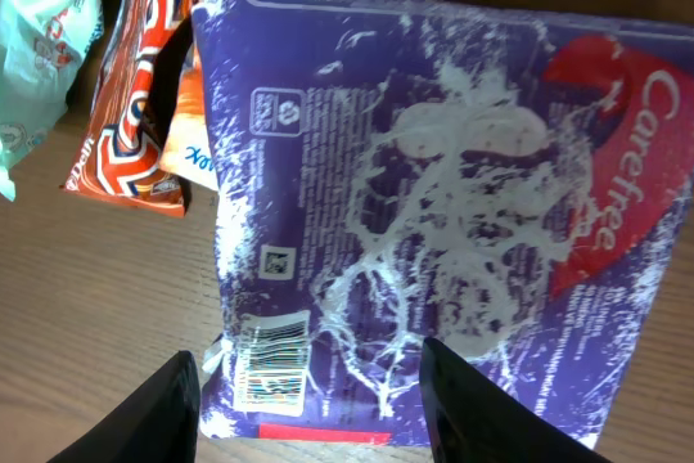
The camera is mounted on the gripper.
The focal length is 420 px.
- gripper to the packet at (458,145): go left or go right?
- right
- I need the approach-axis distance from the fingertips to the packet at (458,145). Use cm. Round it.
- approximately 2 cm
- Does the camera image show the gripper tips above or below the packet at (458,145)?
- below
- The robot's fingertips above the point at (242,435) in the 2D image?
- yes
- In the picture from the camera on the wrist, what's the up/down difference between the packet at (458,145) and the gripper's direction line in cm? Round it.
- up: 5 cm
